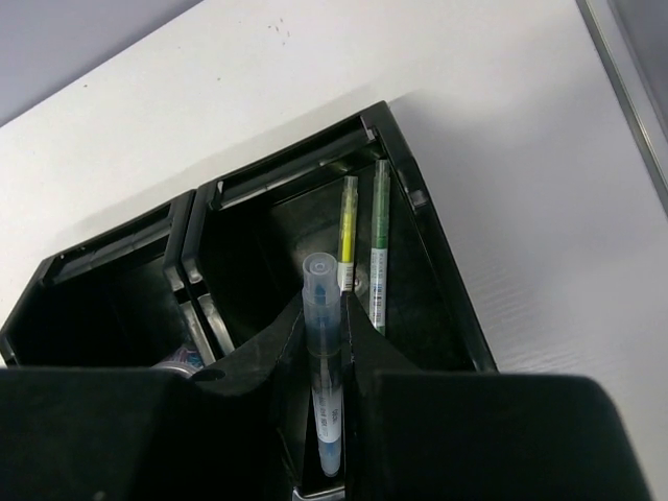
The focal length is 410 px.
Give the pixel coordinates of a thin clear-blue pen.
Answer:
(321, 292)

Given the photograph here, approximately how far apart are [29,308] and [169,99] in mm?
154

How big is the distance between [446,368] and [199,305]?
0.155 meters

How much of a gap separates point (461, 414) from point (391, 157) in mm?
166

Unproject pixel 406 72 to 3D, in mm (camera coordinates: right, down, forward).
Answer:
(38, -106, 248)

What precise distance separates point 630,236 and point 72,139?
14.54 inches

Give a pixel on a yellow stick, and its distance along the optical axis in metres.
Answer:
[346,232], 0.256 metres

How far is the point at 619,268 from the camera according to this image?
0.243 meters

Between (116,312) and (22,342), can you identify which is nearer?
(22,342)

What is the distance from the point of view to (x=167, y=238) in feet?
0.773

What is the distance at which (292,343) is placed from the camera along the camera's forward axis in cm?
9.8

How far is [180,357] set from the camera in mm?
243

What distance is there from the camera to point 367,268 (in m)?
0.260

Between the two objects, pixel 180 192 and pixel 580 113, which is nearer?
pixel 580 113

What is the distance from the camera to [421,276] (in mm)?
255

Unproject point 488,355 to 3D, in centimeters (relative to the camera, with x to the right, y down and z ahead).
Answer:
(6.6, 4.9, 18.5)

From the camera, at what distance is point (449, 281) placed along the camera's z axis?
18.5cm

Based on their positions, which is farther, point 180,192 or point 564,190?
point 180,192

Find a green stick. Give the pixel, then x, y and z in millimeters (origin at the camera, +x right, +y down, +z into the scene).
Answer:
[379, 245], at (22, -1, 252)

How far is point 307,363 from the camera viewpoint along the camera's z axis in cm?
13.0
